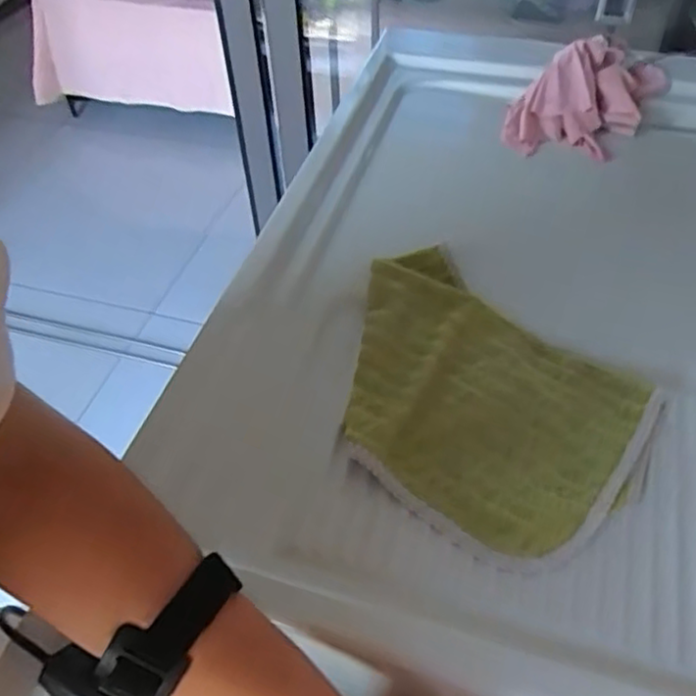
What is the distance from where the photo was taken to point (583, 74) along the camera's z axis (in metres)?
0.703

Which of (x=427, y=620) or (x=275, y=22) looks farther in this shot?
(x=275, y=22)

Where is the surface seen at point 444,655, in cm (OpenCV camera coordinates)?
(5.3, 16.8, 37.1)

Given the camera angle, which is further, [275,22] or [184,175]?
[184,175]

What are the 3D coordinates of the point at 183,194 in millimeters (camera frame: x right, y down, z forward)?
(-561, -524, 2316)

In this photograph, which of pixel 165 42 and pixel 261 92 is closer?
pixel 261 92

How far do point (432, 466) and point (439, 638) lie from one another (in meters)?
0.114

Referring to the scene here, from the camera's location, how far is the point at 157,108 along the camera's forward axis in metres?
2.251

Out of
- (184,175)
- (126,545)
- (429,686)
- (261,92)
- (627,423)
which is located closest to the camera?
(126,545)

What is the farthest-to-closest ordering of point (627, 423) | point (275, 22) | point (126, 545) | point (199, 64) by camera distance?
point (199, 64), point (275, 22), point (627, 423), point (126, 545)

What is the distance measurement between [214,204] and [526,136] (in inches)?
68.63

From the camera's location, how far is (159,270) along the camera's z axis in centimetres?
236.5

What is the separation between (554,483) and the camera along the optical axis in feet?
1.429

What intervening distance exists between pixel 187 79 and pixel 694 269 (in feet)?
5.285

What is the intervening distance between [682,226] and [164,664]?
0.934 metres

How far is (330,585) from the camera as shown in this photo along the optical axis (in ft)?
1.317

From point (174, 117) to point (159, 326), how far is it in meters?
0.874

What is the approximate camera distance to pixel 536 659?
14.65 inches

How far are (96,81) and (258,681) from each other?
2.240 metres

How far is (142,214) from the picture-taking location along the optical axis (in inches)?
93.23

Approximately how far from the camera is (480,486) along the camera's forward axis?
44.4cm

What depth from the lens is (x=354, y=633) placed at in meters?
0.379

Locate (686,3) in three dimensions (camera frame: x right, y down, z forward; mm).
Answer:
(404, -411, 809)
